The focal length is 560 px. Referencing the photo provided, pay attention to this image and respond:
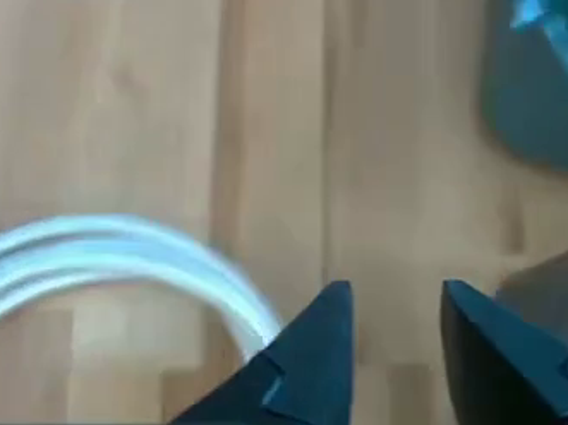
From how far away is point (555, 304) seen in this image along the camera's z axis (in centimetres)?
16.8

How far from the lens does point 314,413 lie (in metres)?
0.061

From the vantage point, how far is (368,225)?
21.9 centimetres

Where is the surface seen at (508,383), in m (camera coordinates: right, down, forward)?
(0.032, 0.024, 0.075)

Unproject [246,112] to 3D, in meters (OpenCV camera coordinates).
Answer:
(-0.014, -0.039, 0.223)

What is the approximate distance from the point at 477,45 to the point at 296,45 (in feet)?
0.272

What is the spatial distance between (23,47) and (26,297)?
0.092 metres

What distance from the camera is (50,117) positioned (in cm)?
21.4

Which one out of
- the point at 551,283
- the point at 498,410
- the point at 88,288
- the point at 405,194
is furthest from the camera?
the point at 405,194

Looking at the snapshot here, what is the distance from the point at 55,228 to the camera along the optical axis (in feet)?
0.659

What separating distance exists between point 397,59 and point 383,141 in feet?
0.127

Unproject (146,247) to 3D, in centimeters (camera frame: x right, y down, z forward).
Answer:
(-4.7, 1.2, 20.3)

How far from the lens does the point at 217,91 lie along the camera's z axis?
0.733ft

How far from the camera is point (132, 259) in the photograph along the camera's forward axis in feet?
0.663

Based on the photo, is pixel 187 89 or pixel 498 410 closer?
pixel 498 410

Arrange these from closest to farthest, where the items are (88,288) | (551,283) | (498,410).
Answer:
(498,410) < (551,283) < (88,288)

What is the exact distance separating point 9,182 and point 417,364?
162 mm

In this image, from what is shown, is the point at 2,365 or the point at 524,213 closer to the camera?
the point at 2,365

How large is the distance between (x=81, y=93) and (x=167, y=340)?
0.316ft

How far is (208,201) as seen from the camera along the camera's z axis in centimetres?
21.4

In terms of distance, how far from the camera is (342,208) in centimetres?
22.0

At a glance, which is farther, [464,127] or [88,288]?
[464,127]

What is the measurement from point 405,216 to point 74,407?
13.7 cm
